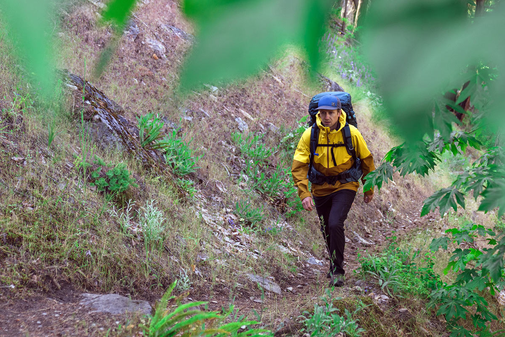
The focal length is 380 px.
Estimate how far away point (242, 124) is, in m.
7.738
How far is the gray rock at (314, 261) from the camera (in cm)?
553.1
